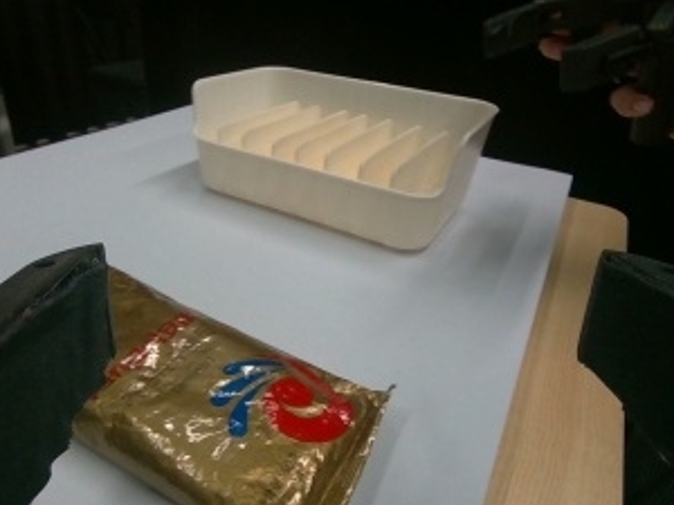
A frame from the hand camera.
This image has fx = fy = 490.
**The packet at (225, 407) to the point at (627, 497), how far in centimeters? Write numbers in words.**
Twenty-one centimetres.

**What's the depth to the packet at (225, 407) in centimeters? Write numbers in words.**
Nineteen centimetres.

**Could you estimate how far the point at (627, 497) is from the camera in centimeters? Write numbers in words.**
Twenty-five centimetres.

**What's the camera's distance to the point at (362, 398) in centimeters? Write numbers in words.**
Twenty-two centimetres.

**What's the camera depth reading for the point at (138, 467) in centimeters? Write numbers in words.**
Eighteen centimetres.

